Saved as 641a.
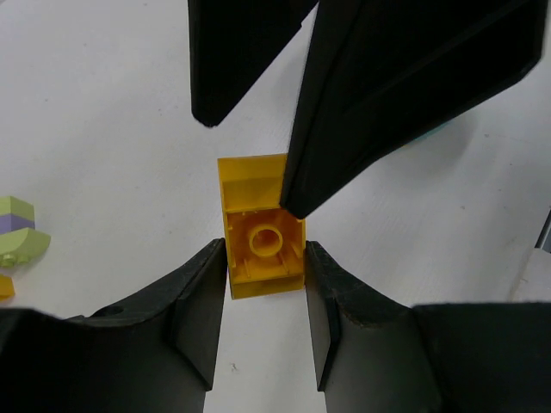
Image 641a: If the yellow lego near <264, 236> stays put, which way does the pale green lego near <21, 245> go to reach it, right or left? Right
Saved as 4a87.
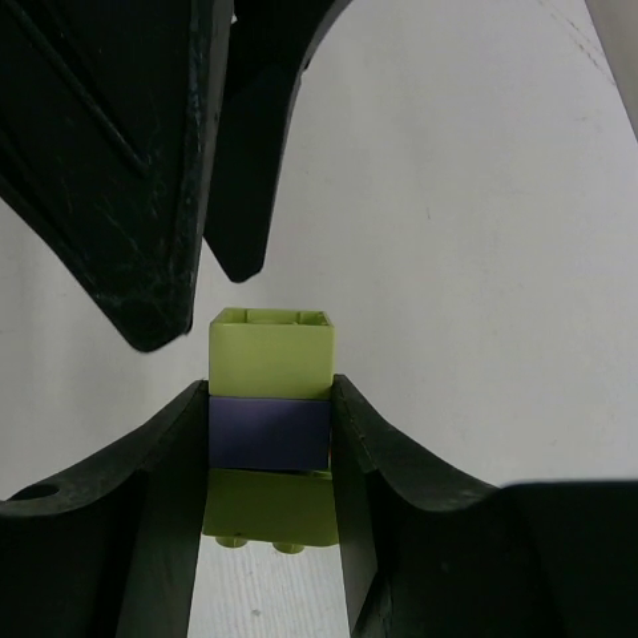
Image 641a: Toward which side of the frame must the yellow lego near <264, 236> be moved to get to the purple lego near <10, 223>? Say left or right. Left
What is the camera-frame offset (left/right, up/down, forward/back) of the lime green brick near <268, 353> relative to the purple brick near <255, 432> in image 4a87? Right: 0.3 cm, up: 2.1 cm, back: 0.3 cm
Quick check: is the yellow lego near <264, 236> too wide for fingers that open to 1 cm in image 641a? Yes
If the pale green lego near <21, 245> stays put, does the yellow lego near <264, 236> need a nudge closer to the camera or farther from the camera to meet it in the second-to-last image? Farther
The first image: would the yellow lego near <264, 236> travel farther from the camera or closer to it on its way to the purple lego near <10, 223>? Farther
